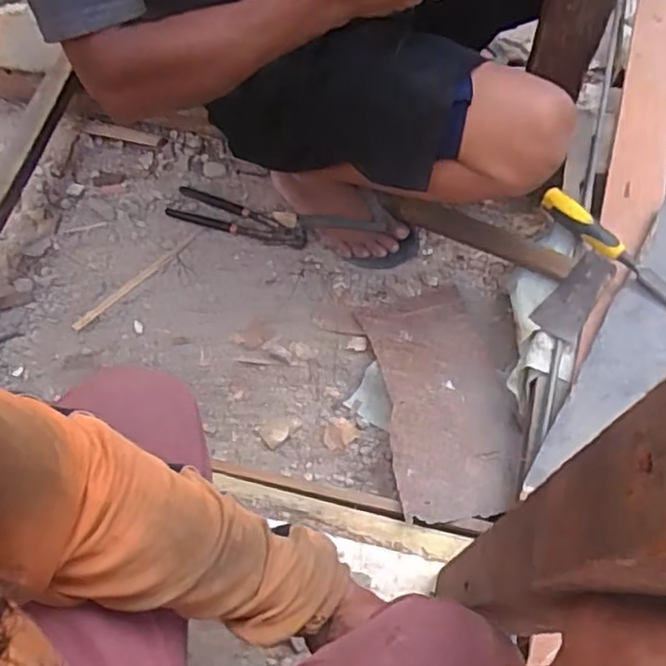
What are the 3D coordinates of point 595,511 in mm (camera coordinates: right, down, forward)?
(96, 66, 242)

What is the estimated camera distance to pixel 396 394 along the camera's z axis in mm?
859

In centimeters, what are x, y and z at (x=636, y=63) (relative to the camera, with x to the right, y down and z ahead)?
(46.8, -41.5, 101.4)

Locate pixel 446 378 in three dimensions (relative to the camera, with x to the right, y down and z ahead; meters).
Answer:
(0.150, 0.061, 0.869)

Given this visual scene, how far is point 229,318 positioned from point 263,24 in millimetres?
441

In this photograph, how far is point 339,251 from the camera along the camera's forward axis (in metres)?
0.98

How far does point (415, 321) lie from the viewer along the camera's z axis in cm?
92.3

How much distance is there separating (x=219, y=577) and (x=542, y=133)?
0.56 meters

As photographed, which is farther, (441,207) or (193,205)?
(193,205)

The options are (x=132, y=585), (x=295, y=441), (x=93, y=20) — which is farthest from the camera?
(x=295, y=441)

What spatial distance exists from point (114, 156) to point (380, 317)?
20.11 inches

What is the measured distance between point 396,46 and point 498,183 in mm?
191

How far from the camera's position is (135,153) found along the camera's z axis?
1.06 m

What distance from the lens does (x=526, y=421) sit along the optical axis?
807mm

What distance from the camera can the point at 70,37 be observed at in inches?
25.00

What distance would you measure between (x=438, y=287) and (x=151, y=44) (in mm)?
508

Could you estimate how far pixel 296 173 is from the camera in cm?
94.2

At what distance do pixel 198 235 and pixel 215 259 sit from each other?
0.173 ft

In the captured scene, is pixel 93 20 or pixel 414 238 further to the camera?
pixel 414 238

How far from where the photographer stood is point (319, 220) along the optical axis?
980 mm

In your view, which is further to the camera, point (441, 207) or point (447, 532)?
point (441, 207)

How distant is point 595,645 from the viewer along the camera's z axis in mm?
267

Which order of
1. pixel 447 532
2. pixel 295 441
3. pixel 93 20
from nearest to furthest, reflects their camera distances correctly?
pixel 93 20 < pixel 447 532 < pixel 295 441
